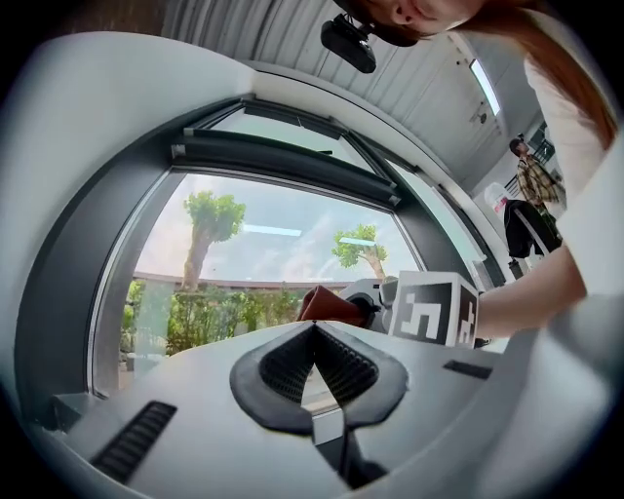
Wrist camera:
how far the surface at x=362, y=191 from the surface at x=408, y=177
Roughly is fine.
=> That's roughly 124 centimeters.
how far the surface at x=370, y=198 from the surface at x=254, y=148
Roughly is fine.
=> That's roughly 47 centimeters.
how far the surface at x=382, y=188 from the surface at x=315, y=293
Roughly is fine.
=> That's roughly 55 centimeters.
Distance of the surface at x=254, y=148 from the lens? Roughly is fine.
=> Roughly 37 centimeters from the viewpoint.
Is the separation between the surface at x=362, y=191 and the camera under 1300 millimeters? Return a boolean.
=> true
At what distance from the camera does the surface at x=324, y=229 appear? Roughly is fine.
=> I'd estimate 45 centimeters.
